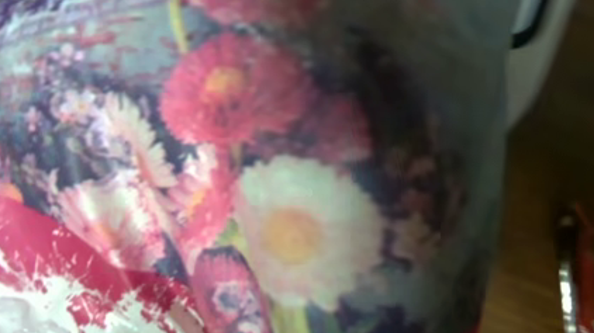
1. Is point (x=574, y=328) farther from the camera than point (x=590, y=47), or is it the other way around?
point (x=590, y=47)
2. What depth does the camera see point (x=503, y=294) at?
22.5cm
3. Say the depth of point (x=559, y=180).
23.4cm
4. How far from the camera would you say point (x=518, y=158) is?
23.9cm
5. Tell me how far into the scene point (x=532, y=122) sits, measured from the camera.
24.2cm
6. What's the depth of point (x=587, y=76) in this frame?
24.4cm
